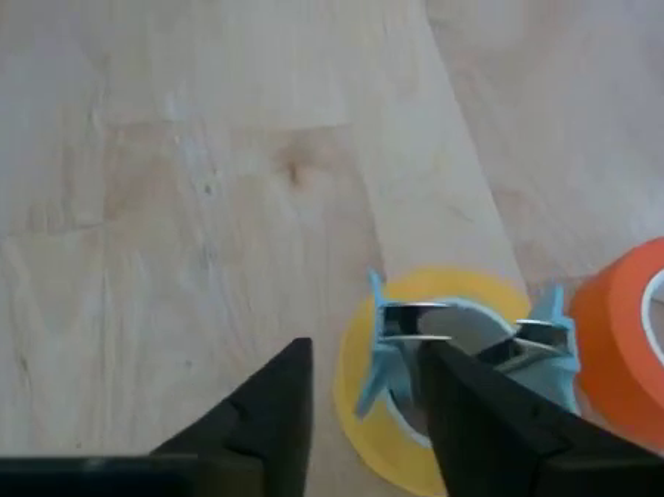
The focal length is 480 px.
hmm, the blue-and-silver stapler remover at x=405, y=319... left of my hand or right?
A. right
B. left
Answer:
A. right
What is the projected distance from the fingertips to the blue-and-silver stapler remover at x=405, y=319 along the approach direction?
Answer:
13 millimeters.
